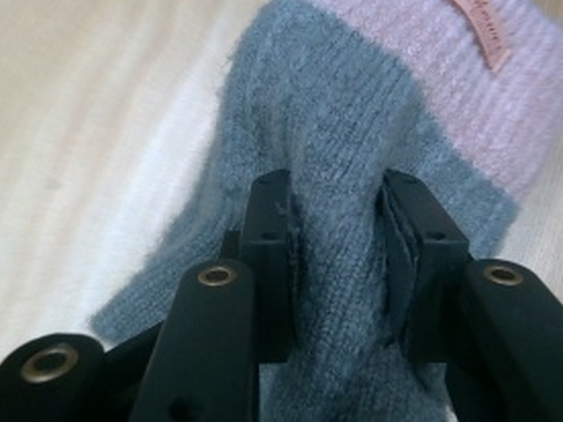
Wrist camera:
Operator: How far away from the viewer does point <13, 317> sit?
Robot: 148 millimetres.
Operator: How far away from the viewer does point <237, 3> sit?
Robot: 182 millimetres.
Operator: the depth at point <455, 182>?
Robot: 100 millimetres.
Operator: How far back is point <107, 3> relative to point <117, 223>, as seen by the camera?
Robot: 30 millimetres.
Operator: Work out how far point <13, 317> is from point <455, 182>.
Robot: 143 millimetres.
